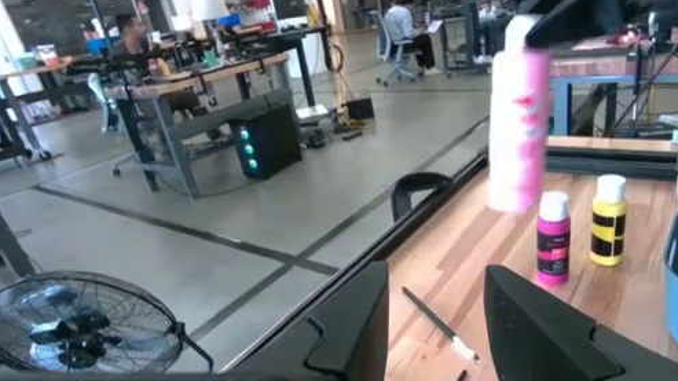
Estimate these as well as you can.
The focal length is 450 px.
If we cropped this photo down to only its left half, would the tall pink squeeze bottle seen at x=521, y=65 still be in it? no
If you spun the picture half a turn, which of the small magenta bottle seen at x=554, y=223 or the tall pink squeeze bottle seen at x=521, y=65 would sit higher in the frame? the small magenta bottle
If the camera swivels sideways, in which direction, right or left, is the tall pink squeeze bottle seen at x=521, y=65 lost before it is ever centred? left
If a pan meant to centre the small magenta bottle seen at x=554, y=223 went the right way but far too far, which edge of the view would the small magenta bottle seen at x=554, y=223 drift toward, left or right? left
